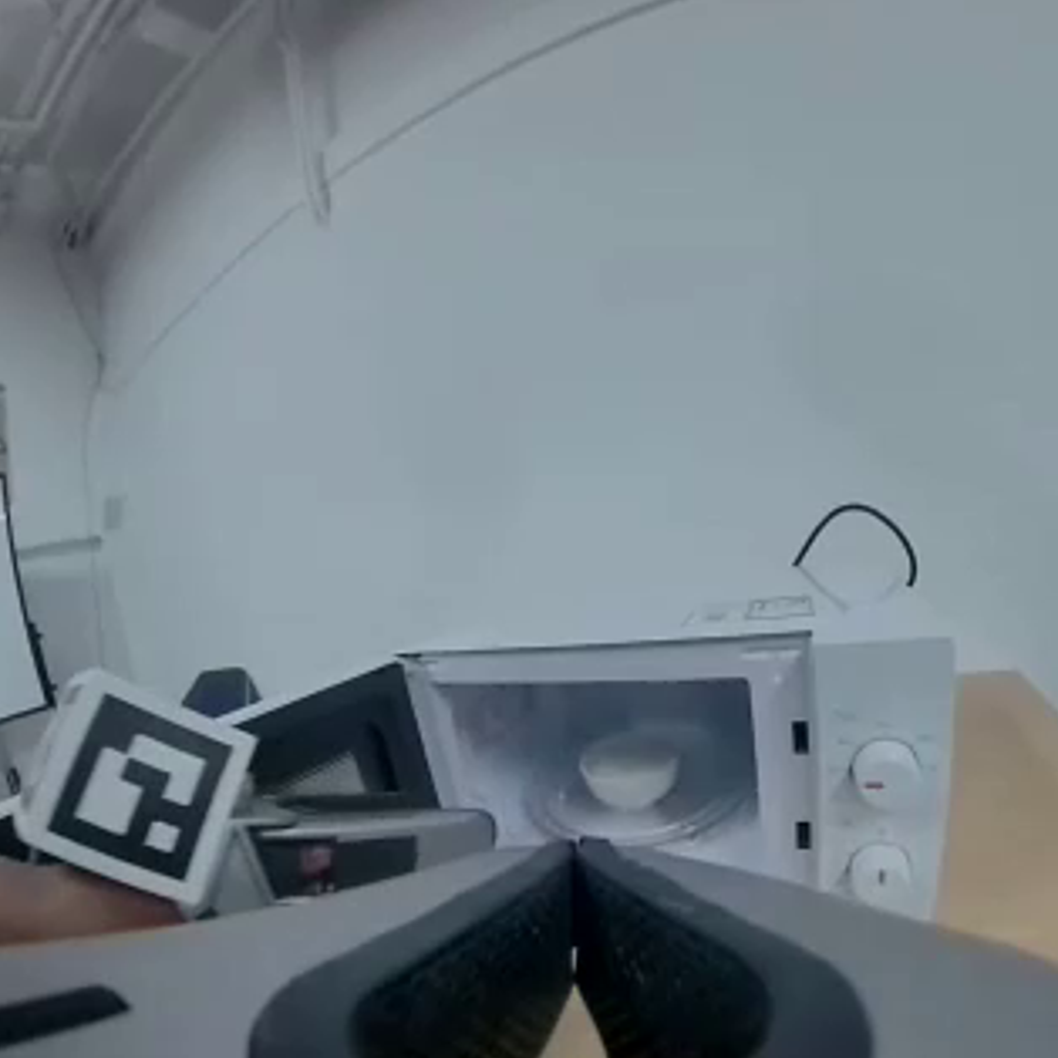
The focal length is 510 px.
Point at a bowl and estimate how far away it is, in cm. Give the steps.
Pixel: (635, 776)
Edges: (589, 786), (678, 756)
Span in the image = sqrt((678 - 589)^2 + (786 - 756)^2) = 94 px
Actual span: about 8.8 cm
Distance from the camera = focal length * actual span / span in the image = 510 * 8.8 / 94 = 47.7 cm
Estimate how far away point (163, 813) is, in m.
0.14
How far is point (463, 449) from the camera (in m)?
1.00
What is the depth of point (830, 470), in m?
0.75
